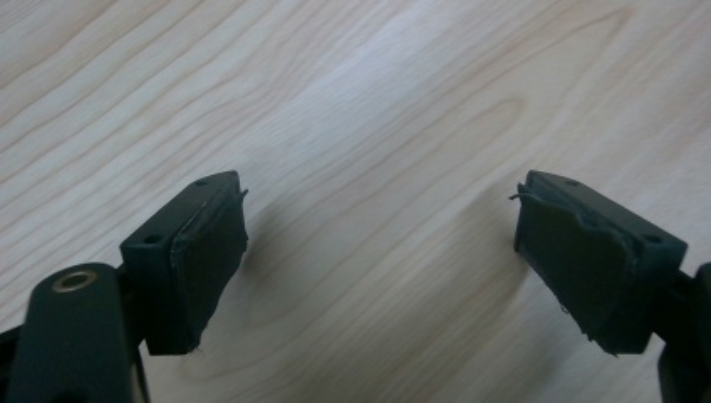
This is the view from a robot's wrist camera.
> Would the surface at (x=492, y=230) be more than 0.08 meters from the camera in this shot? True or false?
true
